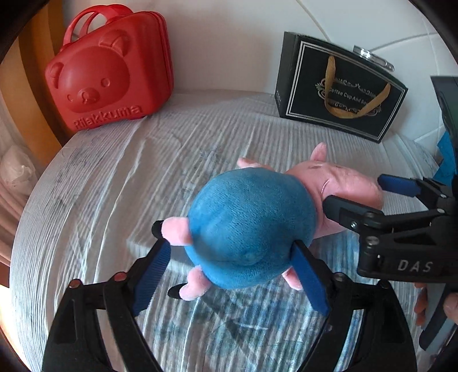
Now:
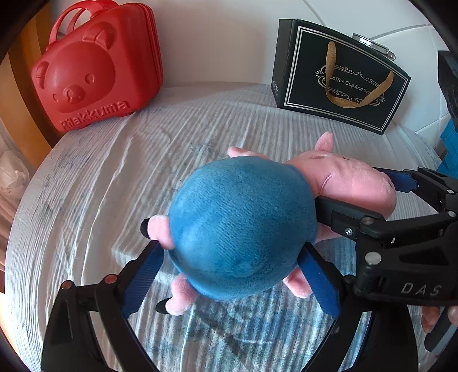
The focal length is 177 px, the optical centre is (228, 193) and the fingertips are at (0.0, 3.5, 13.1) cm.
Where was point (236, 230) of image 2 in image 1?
[243, 228]
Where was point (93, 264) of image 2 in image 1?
[108, 254]
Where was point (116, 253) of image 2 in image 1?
[131, 244]
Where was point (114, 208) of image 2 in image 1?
[129, 204]
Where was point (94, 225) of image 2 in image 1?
[111, 219]
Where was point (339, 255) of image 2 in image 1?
[331, 253]
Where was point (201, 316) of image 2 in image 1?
[207, 300]
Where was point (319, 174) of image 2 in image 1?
[317, 180]
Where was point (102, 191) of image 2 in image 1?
[117, 189]
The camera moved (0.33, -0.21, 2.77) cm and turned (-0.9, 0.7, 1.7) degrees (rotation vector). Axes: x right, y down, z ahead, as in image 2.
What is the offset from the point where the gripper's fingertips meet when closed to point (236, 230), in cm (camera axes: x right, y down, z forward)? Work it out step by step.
Same point in image 1: (243, 228)
Lens distortion: too large to triangulate
Depth: about 8.1 cm
Right of the camera = (x - centre x) * depth / focal length = (236 - 228) * 8.1 / 177 = 0.4 cm
Down from the camera = (y - centre y) * depth / focal length = (230 - 193) * 8.1 / 177 = 1.7 cm
From the fingertips = (right, down, depth) - fingertips = (0.4, 1.7, 8.1) - (0.0, 3.5, 13.1) = (0.4, -1.8, -5.0) cm
Between the fingers? no
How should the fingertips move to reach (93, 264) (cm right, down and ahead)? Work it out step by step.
Same point in image 1: (108, 254)
Lens distortion: too large to triangulate
Depth: about 14.4 cm
Right of the camera: about -15.3 cm
Down from the camera: about 8.0 cm
From the fingertips = (right, down, depth) - fingertips = (-15.3, 8.0, 14.4) - (0.0, 3.5, 13.1) = (-15.3, 4.5, 1.3) cm
Between the fingers? no
